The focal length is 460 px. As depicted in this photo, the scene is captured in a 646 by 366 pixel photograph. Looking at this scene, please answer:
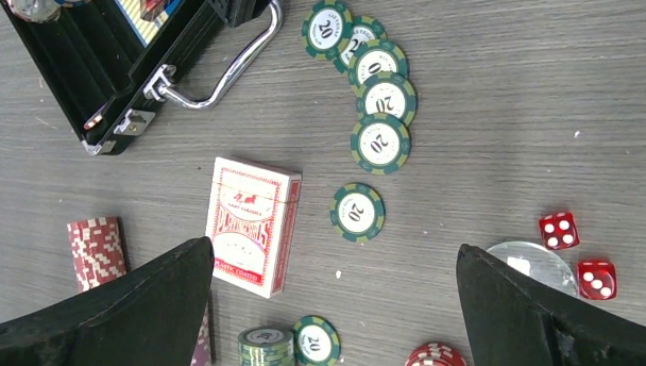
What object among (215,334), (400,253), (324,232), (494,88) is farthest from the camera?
(215,334)

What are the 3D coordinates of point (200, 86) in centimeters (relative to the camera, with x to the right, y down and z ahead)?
(-9.7, -7.6, 37.1)

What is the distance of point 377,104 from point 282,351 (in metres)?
0.180

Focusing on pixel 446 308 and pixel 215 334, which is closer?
pixel 446 308

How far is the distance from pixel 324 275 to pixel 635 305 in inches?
7.46

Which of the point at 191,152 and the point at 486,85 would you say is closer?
the point at 486,85

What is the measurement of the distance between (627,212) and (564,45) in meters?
0.096

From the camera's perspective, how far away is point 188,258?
0.130 metres

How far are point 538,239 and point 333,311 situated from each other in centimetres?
14.7

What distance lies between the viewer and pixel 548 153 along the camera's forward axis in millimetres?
253

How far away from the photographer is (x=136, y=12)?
359 millimetres

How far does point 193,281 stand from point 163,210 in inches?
11.23

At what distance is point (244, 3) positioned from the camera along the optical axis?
215 millimetres

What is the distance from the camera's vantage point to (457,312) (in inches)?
11.09

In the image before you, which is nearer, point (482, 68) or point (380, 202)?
point (482, 68)

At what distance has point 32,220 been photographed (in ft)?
1.617

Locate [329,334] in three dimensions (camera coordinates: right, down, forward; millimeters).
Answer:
(5, 108, 324)

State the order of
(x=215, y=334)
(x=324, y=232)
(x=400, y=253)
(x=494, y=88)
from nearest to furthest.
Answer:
(x=494, y=88) → (x=400, y=253) → (x=324, y=232) → (x=215, y=334)

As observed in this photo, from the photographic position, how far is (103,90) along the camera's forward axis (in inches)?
15.88

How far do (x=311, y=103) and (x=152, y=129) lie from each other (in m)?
0.158

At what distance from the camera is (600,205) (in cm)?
24.2

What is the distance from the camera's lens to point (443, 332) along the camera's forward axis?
0.287 metres

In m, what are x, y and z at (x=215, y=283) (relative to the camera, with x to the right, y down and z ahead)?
(-0.088, 0.082, 0.375)
